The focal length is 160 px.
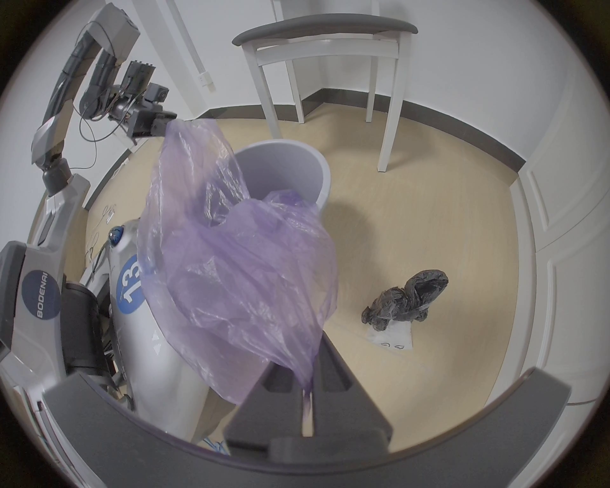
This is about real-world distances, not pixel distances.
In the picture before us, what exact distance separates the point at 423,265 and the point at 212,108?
5.001 ft

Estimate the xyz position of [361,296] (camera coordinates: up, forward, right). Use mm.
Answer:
(-121, 360, 132)

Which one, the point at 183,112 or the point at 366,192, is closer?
the point at 366,192

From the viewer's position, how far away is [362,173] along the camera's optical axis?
1.679ft

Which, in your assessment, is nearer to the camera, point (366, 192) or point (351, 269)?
point (351, 269)

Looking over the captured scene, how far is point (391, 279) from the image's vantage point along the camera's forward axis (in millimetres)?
363

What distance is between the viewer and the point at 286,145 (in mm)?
259

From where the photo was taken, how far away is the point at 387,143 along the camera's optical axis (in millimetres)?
402

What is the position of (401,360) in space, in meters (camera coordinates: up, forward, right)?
(-0.255, 0.285, 0.214)

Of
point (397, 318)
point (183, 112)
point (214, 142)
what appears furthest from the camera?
point (183, 112)

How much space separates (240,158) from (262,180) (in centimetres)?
6.9

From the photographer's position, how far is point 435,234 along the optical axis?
0.385 metres

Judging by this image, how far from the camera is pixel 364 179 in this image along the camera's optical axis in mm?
498

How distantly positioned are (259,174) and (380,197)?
353mm

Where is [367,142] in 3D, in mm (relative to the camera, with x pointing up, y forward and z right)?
(416, 581, 256)

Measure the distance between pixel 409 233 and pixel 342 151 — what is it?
0.397 m

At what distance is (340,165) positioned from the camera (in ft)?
1.776

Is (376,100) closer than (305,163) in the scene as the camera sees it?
No

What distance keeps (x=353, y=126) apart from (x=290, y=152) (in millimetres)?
593

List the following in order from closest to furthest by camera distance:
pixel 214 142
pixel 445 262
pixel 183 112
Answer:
pixel 214 142
pixel 445 262
pixel 183 112

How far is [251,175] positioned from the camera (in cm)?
32.0

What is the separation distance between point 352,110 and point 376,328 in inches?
38.80

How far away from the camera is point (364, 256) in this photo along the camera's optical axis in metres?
0.398
